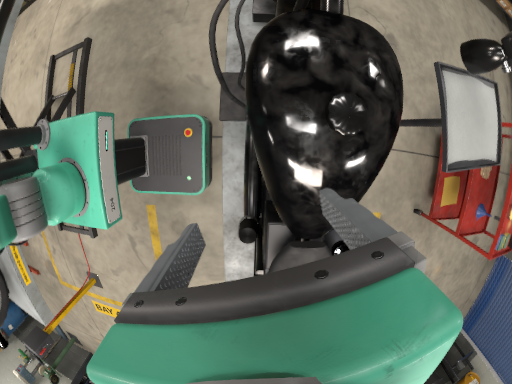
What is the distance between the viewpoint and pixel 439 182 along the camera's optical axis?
1.205m

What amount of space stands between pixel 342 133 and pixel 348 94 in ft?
0.213

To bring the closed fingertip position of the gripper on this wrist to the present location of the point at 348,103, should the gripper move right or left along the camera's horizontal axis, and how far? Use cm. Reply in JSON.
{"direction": "right", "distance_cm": 14.1}

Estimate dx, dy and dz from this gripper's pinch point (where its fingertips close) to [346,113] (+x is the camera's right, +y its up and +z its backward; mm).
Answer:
(137, 146, -110)

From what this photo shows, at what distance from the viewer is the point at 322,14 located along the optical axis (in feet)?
0.909

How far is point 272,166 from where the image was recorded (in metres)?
0.401

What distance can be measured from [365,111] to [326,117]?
67 mm

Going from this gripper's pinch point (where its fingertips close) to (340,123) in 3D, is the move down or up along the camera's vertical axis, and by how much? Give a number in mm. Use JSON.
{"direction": "up", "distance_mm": 130}

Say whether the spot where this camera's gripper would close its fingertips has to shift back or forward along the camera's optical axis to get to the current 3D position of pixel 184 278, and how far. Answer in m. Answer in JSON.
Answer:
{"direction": "back", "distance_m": 0.054}

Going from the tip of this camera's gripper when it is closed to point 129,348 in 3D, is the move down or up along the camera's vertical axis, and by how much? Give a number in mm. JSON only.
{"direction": "down", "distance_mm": 24}

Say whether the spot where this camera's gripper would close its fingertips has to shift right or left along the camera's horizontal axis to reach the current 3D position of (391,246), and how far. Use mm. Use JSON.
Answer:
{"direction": "right", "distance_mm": 44}

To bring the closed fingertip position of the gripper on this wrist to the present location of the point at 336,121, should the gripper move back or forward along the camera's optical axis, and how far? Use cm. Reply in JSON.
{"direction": "forward", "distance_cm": 11.4}

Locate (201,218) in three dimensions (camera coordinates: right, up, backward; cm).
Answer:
(-40.0, -19.4, -151.0)

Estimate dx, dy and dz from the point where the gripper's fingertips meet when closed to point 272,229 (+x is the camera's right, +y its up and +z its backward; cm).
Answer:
(4.5, -8.7, -43.3)

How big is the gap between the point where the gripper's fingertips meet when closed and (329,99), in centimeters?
24.4

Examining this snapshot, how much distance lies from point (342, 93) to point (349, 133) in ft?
0.214

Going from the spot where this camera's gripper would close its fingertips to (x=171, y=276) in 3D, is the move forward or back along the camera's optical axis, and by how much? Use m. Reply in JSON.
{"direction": "back", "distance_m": 0.069}

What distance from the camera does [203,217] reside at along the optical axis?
1.508 m

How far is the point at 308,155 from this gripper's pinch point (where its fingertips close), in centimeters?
21.8

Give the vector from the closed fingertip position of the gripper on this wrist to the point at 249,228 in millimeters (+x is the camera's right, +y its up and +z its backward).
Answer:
(-27, -106, -563)
